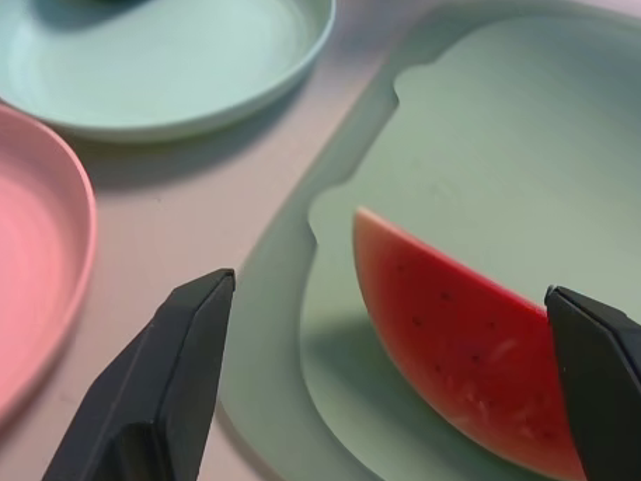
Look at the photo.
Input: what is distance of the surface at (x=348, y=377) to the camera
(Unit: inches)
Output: About 8.3 inches.
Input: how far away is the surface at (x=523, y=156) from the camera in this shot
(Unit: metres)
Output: About 0.275 metres.
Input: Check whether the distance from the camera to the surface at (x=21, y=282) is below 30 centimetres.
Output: Yes.
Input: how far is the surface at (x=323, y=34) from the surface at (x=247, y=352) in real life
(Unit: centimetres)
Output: About 18.1 centimetres.
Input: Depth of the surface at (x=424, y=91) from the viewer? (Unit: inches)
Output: About 12.1 inches.
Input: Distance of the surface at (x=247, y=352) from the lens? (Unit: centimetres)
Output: About 22.3 centimetres.
